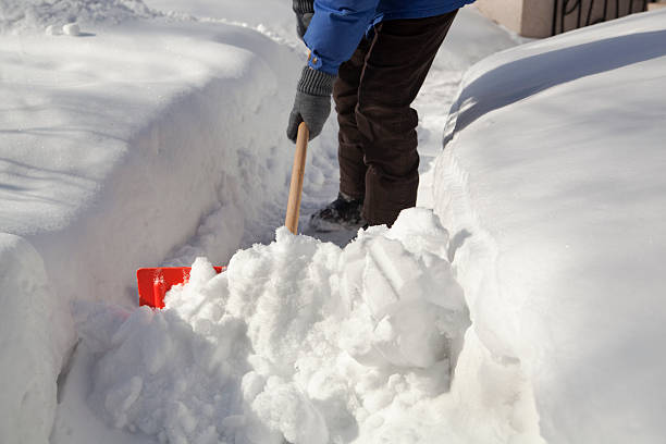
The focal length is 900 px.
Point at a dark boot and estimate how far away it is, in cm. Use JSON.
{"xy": [338, 216], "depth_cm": 347.3}
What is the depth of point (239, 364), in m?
2.263
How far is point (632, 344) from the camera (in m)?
1.724
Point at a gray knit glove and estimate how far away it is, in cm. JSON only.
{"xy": [311, 102], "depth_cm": 280.5}
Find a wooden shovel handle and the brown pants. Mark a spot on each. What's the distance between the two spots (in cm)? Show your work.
Wooden shovel handle: at (297, 179), depth ≈ 273.9 cm
Brown pants: at (385, 113), depth ≈ 297.8 cm
Difference in the image plane ≈ 36.4 cm
Depth difference = 297.8 - 273.9 = 23.9 cm
Straight-line distance = √(difference in the image plane² + depth difference²) = √(36.4² + 23.9²) = 43.5 cm
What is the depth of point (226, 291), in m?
2.373
